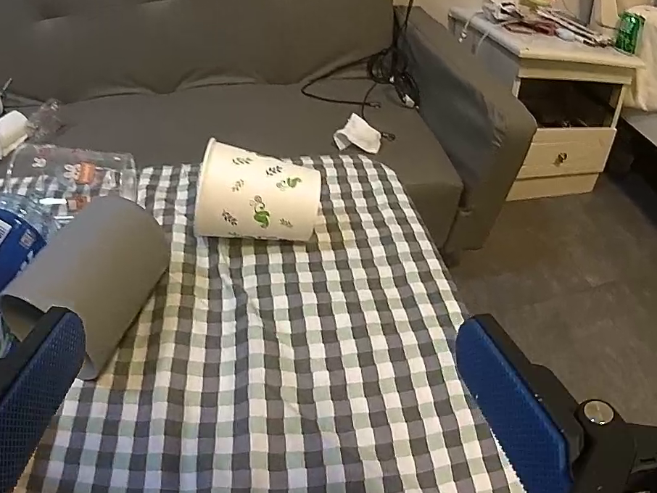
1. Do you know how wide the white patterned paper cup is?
5.6 centimetres.
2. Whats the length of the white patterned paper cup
8.2 centimetres.
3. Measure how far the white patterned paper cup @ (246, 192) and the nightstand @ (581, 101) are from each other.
133.7 centimetres.
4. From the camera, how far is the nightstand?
115.4 centimetres.
